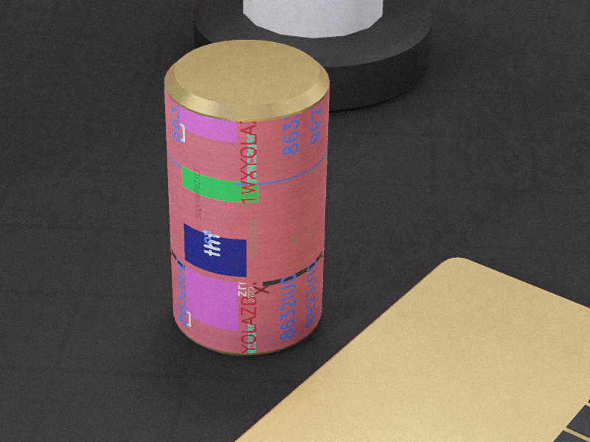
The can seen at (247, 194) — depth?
The camera depth at the can seen at (247, 194) is 53.0 centimeters.

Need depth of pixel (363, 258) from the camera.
From where the picture was taken, pixel (363, 258) is about 64.3 centimeters away.

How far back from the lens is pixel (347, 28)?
Looking through the camera, pixel (347, 28) is about 76.9 centimeters away.

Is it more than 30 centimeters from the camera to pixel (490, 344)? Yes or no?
yes

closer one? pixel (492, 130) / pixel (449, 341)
Of the two, pixel (492, 130) and pixel (449, 341), the one nearest the camera is pixel (449, 341).

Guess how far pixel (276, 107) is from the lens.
Pixel (276, 107) is at a depth of 51.5 centimeters.

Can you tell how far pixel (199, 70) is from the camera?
The range from the camera to pixel (199, 70) is 53.7 centimeters.

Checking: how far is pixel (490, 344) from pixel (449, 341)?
The vector from pixel (490, 344) to pixel (449, 341) has a length of 1.7 centimeters.

